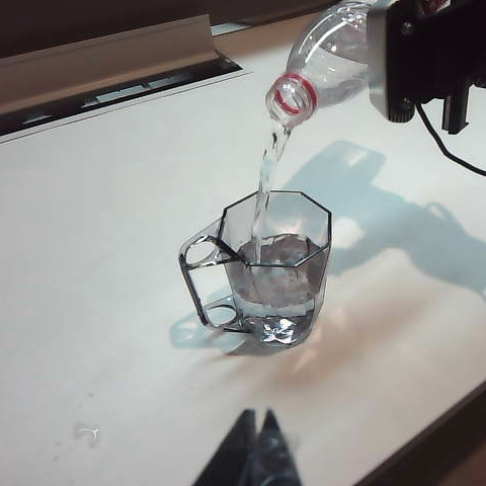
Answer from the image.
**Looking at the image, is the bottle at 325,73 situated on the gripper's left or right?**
Right.

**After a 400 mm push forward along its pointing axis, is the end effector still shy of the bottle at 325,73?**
No.

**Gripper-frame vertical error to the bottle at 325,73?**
Up 29 mm.

